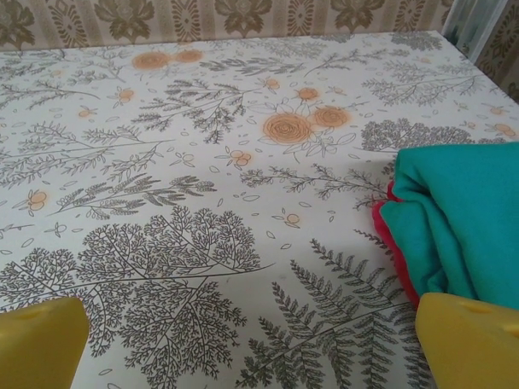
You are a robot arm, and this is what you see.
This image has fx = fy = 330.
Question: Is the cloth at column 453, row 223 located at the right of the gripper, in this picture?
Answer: Yes.

